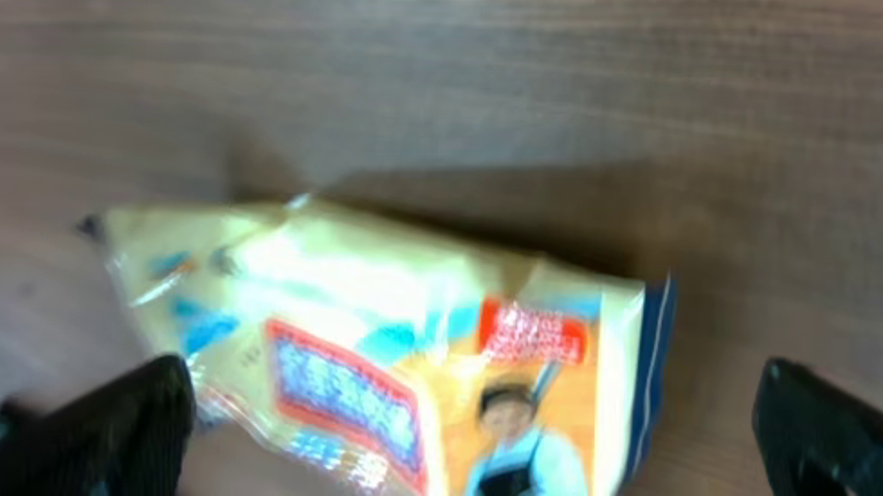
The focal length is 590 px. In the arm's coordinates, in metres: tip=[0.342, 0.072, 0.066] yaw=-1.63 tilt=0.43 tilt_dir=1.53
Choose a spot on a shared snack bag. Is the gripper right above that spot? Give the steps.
Shared snack bag: at (429, 359)
Going straight down, the gripper lands at: (599, 183)
Error right in the image ≈ -0.031 m
Error up in the image ≈ -0.038 m
Image right, in the arm's axes = (cos(yaw), sin(yaw)) = (cos(-1.63), sin(-1.63)) = (-0.059, -0.998)
Image up, in the arm's axes = (-sin(yaw), cos(yaw)) = (0.998, -0.059)
Move = error right * image right + error up * image up = -0.031 * (-0.059, -0.998) + (-0.038) * (0.998, -0.059) = (-0.036, 0.033) m
New position = tip + move = (0.342, 0.072) + (-0.036, 0.033) = (0.306, 0.105) m
Distance to move = sqrt((-0.036)^2 + 0.033^2) = 0.049 m
Lined up (within 0.02 m)? 0.049 >= 0.02, so no
